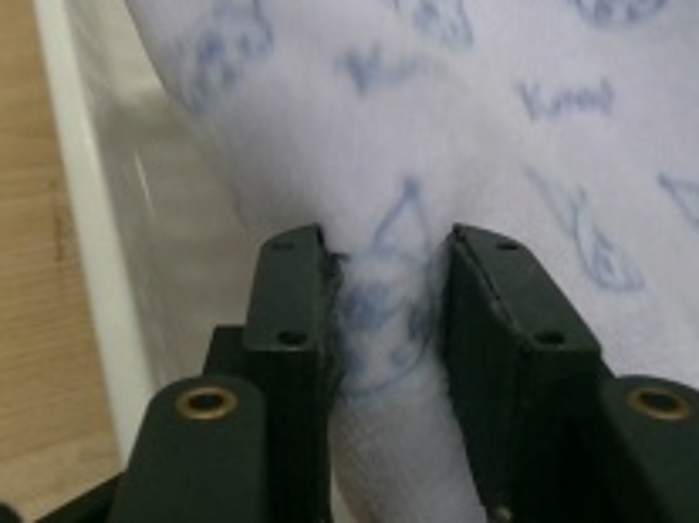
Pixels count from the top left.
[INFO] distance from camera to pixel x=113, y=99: 227mm
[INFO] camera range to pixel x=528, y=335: 79mm
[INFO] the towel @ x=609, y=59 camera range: 168mm
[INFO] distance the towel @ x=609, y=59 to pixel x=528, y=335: 111mm
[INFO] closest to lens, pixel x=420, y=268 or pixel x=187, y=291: pixel x=420, y=268
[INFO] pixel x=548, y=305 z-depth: 85mm
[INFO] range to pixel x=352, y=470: 98mm
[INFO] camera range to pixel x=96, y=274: 106mm
